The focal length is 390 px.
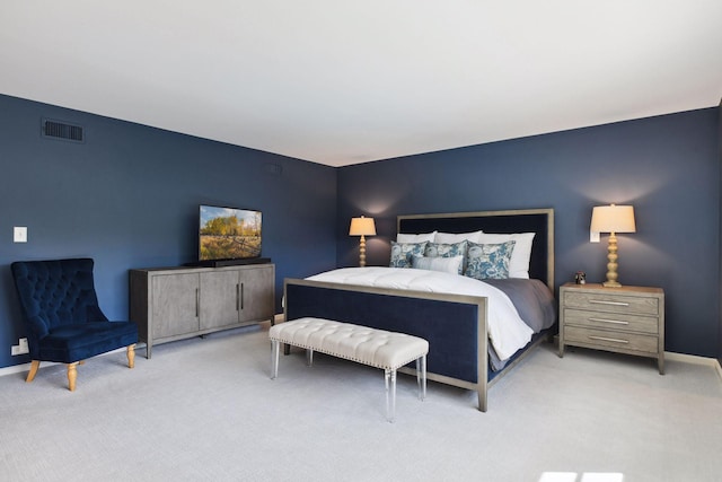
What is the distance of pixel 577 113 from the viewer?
3691mm

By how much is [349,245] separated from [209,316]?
258 centimetres

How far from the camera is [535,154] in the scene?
4465 mm

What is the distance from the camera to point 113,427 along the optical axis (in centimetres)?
235

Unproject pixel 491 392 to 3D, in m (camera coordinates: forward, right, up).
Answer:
(2.88, 0.95, -1.10)

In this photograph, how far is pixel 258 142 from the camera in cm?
487

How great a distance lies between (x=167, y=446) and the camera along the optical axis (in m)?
2.13

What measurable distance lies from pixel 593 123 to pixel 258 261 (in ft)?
13.0

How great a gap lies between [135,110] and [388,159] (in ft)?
10.8

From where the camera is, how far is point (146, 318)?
3.75m

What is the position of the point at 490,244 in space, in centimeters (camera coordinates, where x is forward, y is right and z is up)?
(432, 141, -4)

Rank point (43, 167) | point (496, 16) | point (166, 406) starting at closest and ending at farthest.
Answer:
1. point (496, 16)
2. point (166, 406)
3. point (43, 167)

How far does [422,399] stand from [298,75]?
2467 mm

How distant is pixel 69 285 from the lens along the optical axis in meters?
3.46

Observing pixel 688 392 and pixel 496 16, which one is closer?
pixel 496 16

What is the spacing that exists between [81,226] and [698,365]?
5.80 m

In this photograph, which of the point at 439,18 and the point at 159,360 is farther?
the point at 159,360

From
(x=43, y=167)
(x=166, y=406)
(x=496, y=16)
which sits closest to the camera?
(x=496, y=16)

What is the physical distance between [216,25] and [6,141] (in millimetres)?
2452

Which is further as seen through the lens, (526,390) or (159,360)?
(159,360)

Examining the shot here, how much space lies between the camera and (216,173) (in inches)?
189

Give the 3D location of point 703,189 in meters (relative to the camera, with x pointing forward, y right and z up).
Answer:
(3.55, 3.08, 0.47)

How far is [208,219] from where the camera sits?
14.4 ft
